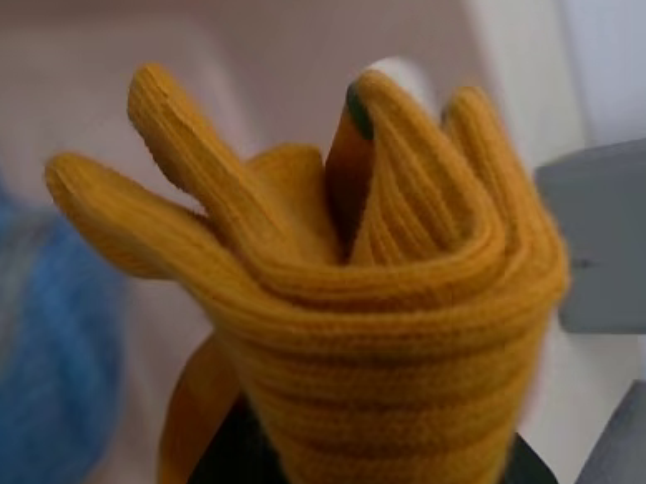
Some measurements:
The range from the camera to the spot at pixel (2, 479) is 0.135 m.
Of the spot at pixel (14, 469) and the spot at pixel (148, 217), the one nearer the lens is the spot at pixel (148, 217).
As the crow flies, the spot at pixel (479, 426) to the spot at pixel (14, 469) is 0.121 m.
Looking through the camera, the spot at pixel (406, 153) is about 0.065 m away.
